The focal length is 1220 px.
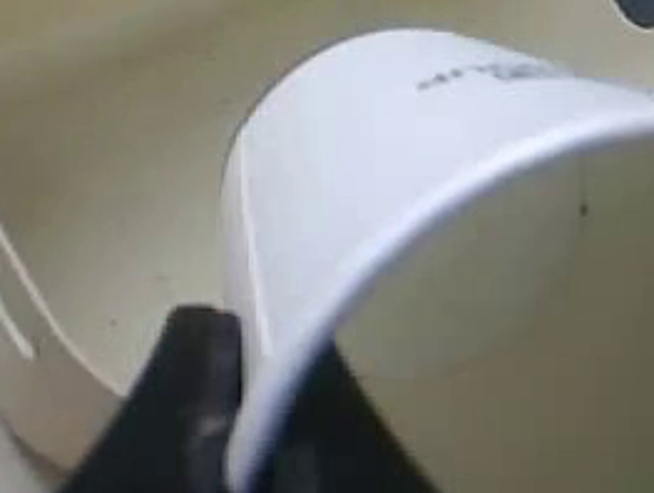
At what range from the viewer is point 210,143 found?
44.9cm

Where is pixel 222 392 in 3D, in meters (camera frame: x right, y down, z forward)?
(-0.008, 0.011, 0.100)

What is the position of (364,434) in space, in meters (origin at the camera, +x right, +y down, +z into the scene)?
(0.003, 0.014, 0.095)

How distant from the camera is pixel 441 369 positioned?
18.4 centimetres

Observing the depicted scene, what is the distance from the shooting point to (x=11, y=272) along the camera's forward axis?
11.18 inches

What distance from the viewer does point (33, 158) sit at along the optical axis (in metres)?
0.423

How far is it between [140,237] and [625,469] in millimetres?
287

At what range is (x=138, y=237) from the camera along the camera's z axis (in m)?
0.427

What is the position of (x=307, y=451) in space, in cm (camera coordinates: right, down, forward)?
(-0.2, 1.5, 9.2)

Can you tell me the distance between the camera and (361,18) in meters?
0.487

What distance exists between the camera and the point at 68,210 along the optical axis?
16.58 inches

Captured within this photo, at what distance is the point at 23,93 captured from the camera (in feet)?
1.403

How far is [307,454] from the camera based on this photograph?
0.091m
